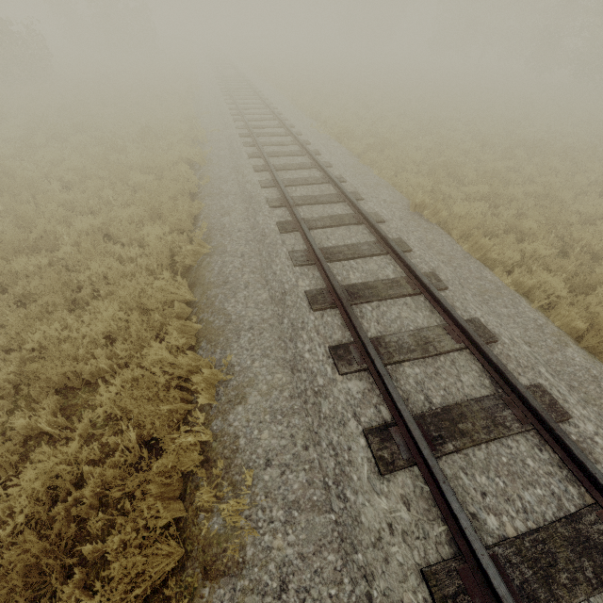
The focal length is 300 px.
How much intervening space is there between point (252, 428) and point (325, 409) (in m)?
0.90

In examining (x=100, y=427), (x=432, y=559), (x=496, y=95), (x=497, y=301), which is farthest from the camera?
(x=496, y=95)

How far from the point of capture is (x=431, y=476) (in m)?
3.03

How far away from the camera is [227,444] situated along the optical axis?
3494 mm

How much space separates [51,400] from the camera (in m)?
3.89

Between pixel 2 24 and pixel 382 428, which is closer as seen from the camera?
pixel 382 428

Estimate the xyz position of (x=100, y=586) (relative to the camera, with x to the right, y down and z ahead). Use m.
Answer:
(-1.82, 2.57, 2.72)

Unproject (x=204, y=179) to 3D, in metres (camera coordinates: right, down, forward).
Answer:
(-2.92, -3.69, 9.12)

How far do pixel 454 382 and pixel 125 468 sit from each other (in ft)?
13.7

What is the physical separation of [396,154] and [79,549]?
13.2 metres

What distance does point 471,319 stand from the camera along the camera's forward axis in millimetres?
4727

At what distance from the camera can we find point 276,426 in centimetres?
358

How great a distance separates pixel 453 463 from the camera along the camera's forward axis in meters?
3.21

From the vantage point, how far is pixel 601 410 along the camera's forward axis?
12.8 feet

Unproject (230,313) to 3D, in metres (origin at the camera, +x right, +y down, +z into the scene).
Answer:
(-1.17, 0.19, 4.95)

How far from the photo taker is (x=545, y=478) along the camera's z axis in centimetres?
313

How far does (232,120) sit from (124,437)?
1401 centimetres

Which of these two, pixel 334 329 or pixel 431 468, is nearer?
pixel 431 468

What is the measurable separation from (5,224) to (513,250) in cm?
1192

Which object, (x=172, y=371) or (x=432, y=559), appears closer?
(x=432, y=559)

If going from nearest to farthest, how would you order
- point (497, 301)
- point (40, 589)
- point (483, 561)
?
point (483, 561) < point (40, 589) < point (497, 301)
